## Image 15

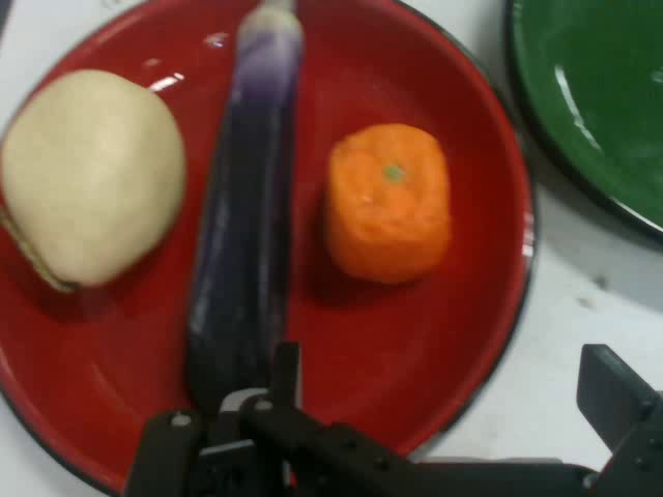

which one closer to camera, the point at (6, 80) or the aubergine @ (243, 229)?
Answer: The aubergine @ (243, 229)
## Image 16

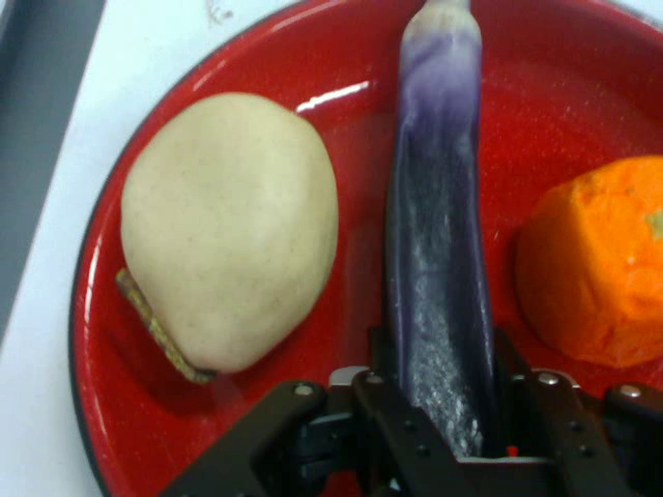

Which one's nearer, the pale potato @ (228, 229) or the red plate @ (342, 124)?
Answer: The pale potato
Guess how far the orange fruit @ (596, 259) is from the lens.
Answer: 174 millimeters
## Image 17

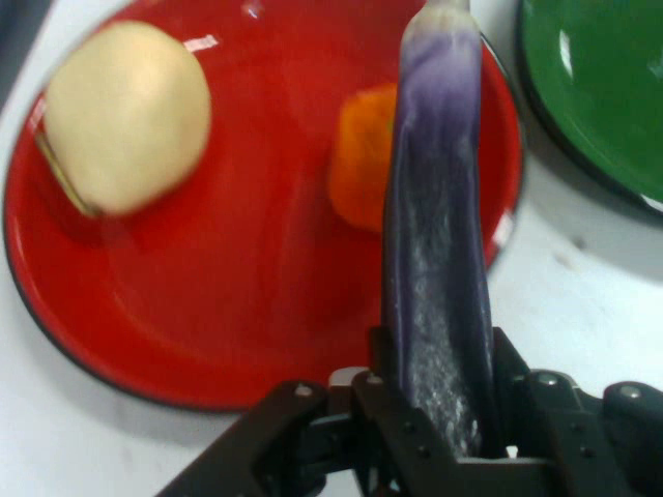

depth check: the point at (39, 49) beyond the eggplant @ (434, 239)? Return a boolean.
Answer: True
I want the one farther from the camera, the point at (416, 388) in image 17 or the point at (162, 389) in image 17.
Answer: The point at (162, 389) in image 17
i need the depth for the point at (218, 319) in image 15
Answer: 242 millimeters
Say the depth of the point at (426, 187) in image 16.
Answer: 195 millimeters
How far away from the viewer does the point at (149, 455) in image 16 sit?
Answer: 210 millimeters
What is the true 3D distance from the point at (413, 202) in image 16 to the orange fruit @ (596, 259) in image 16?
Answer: 54 millimeters
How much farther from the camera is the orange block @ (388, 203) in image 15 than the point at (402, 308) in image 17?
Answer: 66 millimeters
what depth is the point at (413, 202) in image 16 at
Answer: 193 millimeters
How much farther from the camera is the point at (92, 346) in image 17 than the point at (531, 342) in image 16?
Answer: 50 millimeters
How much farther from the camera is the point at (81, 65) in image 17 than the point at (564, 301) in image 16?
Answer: 92 millimeters
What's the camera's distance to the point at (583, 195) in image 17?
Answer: 299 millimeters
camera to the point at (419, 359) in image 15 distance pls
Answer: 269 millimeters
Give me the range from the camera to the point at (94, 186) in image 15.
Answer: 244 millimeters
